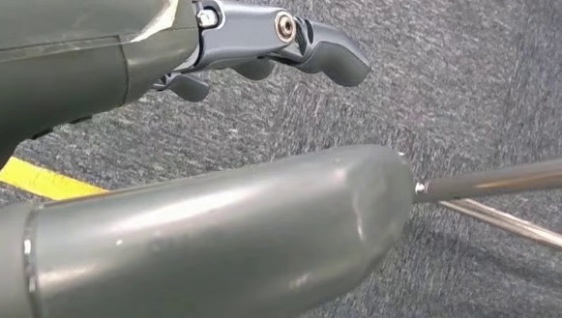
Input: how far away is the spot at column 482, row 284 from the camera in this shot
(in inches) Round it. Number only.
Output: 34
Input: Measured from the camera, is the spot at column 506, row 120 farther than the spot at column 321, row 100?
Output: yes
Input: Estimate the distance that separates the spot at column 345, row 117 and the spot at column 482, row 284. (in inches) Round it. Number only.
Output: 18
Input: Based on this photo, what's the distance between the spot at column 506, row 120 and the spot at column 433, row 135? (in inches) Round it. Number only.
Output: 9
